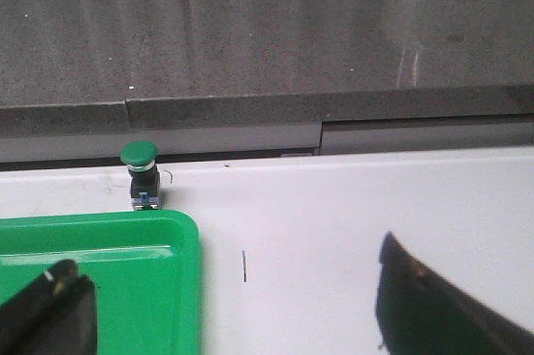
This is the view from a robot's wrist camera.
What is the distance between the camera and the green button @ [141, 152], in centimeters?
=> The green button @ [141, 152] sits 48.8 centimeters from the camera.
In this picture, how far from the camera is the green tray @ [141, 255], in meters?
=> The camera sees the green tray @ [141, 255] at a depth of 0.474 meters.
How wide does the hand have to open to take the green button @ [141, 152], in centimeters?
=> Measured across, the green button @ [141, 152] comes to 3.6 centimeters.
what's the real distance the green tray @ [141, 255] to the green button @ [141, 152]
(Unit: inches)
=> As the crow flies, the green tray @ [141, 255] to the green button @ [141, 152] is 4.1 inches.
